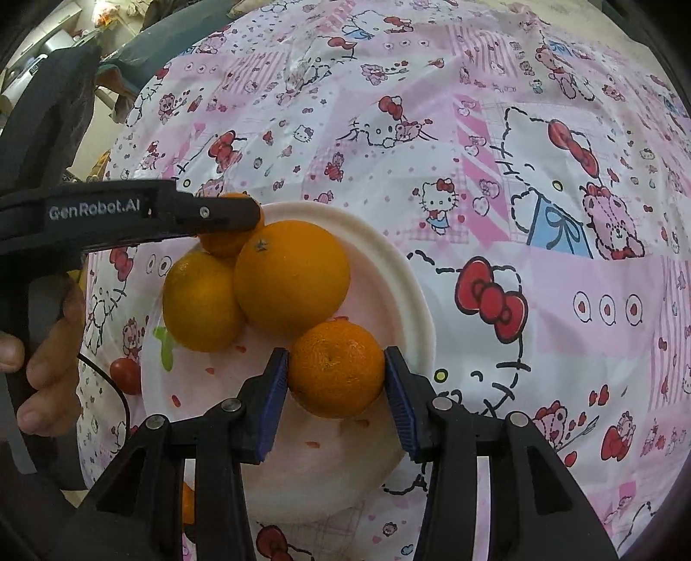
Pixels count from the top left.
**Question:** Estimate how far from the lens point (296,151) is.
a) 7.6 inches
b) 3.8 inches
c) 1.9 inches
**Answer:** a)

**Question:** depth of point (169,266)
a) 13.5 inches
b) 7.8 inches
**Answer:** b)

**Question:** Roughly how far is point (265,414) from point (191,98) in the actual scene?
a) 16.9 inches
b) 7.9 inches
c) 1.8 inches
d) 3.7 inches
**Answer:** a)

**Question:** What's the range from the camera to point (519,124)?
a) 5.7 inches
b) 3.5 inches
**Answer:** a)

**Question:** closer to camera: point (516,137) or point (191,98)?
a) point (191,98)
b) point (516,137)
**Answer:** b)

